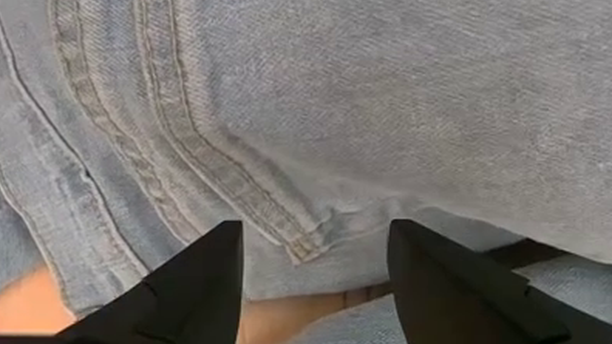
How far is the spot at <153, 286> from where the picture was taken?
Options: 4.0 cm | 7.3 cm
7.3 cm
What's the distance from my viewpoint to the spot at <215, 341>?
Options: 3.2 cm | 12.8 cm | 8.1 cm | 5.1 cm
8.1 cm
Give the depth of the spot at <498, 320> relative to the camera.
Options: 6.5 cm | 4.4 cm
6.5 cm
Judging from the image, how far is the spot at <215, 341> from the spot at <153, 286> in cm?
1.6 cm
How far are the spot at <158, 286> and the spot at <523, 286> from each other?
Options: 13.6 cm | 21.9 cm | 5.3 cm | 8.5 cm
5.3 cm
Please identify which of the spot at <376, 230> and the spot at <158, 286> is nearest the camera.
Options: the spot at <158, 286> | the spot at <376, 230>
the spot at <158, 286>
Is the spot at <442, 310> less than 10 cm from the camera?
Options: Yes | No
Yes
